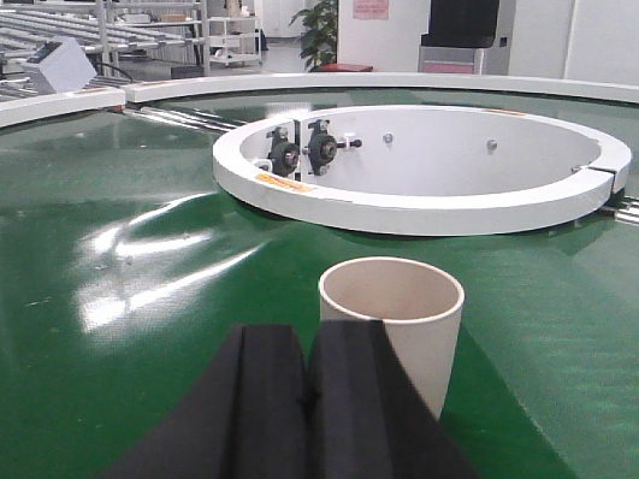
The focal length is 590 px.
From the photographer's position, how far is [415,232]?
0.630 metres

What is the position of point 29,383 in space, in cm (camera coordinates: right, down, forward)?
(-19.5, 9.7, 40.2)

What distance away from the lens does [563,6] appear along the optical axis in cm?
327.7

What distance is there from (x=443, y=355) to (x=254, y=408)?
228 millimetres

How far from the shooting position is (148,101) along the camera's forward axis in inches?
54.48

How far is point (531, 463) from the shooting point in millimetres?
346

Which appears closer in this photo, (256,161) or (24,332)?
(24,332)

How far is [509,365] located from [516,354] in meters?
0.015

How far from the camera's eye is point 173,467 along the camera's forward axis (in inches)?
3.07

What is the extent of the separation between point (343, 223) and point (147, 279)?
0.216 metres

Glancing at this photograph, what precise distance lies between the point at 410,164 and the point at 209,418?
111.3cm

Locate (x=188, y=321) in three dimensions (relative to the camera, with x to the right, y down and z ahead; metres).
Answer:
(-0.105, 0.066, 0.478)

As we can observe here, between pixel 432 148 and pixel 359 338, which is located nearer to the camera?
pixel 359 338

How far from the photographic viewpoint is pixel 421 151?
116.4 centimetres

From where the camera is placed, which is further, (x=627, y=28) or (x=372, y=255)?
(x=627, y=28)

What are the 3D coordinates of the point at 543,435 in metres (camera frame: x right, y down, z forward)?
(0.134, 0.117, 0.367)

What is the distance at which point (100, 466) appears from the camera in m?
0.336

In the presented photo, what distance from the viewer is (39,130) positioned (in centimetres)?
109.3

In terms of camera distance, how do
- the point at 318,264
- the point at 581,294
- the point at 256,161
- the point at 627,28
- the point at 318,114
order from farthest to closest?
the point at 627,28 → the point at 318,114 → the point at 256,161 → the point at 318,264 → the point at 581,294

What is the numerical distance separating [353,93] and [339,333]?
1.495 m

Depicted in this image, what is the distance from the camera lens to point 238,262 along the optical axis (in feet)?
1.903

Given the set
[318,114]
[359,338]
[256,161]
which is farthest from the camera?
[318,114]

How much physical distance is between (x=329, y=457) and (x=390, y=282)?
280 mm
